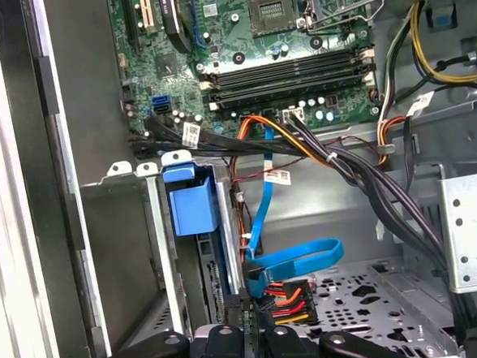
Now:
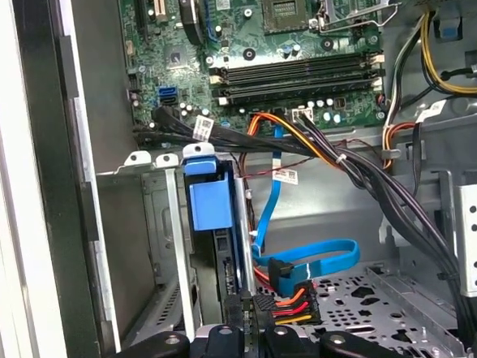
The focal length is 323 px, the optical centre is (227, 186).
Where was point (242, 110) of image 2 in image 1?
[233, 114]
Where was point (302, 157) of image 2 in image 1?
[295, 158]
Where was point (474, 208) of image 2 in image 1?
[457, 201]
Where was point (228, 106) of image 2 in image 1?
[219, 111]
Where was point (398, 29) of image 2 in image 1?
[389, 22]
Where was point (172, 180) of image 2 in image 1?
[153, 188]
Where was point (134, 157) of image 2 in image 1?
[116, 168]
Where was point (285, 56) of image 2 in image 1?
[274, 57]
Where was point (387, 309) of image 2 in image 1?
[386, 308]
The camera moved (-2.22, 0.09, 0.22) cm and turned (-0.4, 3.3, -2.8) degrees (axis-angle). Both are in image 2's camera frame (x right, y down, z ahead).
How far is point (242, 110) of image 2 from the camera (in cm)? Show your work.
Match in image 1: (233, 114)
Lens distortion: small
Without the rotation = (233, 114) rotated by (0.4, -3.3, 2.8) degrees = (218, 112)
Disparity in x = 218 - 242 = -24 px
Pixels from centre = 218 - 227 = -9 px
Depth = (focal length · move right - pixels from centre · move ahead) / disparity = (323 · (-2.22) - (-9) · 0.22) / (-24) = (-717.06 - (-1.98)) / (-24) = -715.08 / (-24) = 29.8 cm
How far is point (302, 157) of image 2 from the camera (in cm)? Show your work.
Match in image 1: (295, 158)
Lens distortion: small
Without the rotation = (295, 158) rotated by (0.4, -3.3, 2.8) degrees = (277, 159)
Disparity in x = 277 - 302 = -25 px
Pixels from centre = 277 - 227 = 50 px
Depth = (focal length · move right - pixels from centre · move ahead) / disparity = (323 · (-2.22) - 50 · 0.22) / (-25) = (-717.06 - 11) / (-25) = -728.06 / (-25) = 29.1 cm
